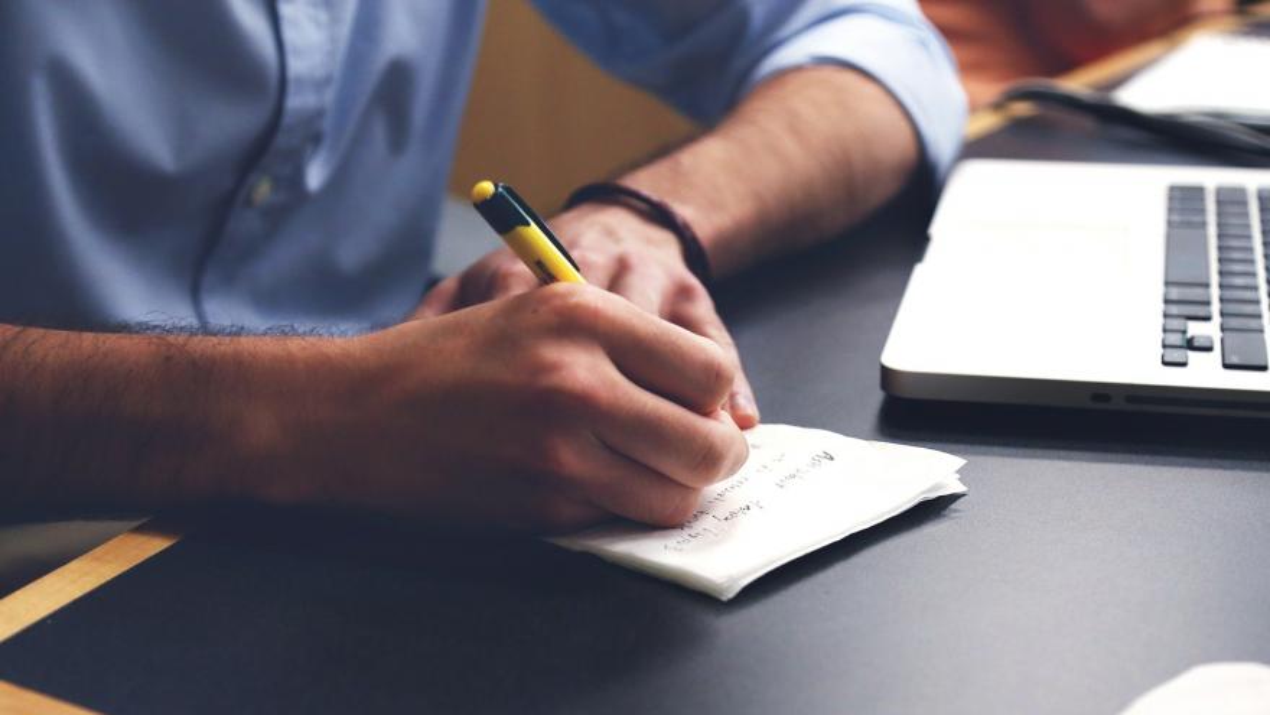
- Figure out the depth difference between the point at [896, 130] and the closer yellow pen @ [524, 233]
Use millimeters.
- 294 millimeters.
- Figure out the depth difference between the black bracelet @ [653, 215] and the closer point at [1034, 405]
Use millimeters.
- 143 millimeters.
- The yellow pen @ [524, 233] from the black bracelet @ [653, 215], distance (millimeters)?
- 197 millimeters.
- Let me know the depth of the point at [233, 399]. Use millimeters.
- 776 millimeters.
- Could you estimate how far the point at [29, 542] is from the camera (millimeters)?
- 880 millimeters.
